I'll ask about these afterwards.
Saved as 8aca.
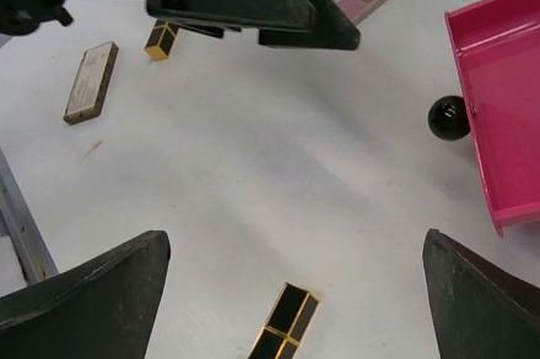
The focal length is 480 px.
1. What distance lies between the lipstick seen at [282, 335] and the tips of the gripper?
217 millimetres
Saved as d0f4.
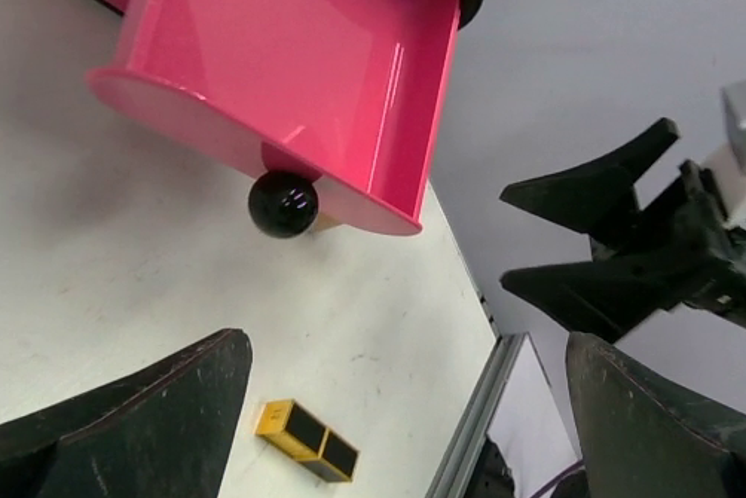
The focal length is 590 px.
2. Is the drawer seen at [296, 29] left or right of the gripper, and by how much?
Left by 59 millimetres
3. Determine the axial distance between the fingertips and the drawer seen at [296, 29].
190 millimetres
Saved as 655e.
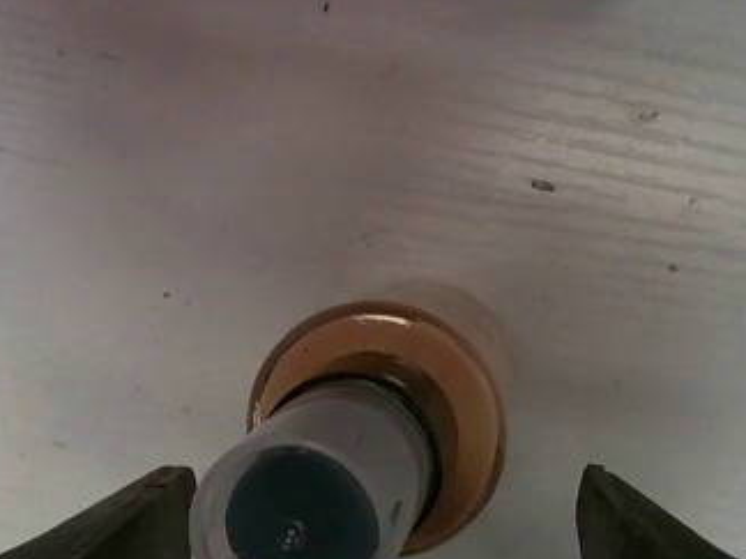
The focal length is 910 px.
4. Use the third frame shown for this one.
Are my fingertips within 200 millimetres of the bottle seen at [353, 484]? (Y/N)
Y
